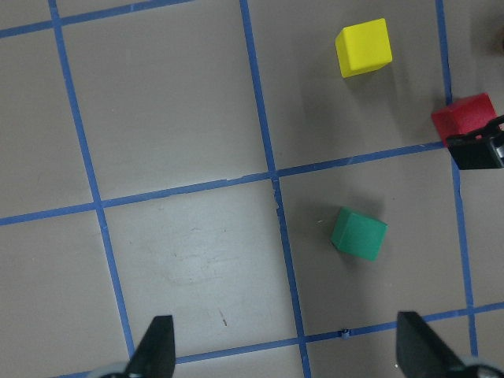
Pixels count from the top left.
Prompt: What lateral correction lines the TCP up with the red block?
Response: 23.9 centimetres right, more or less.

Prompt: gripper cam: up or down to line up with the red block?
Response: It's up.

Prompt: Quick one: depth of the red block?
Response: Depth: 42.8 centimetres.

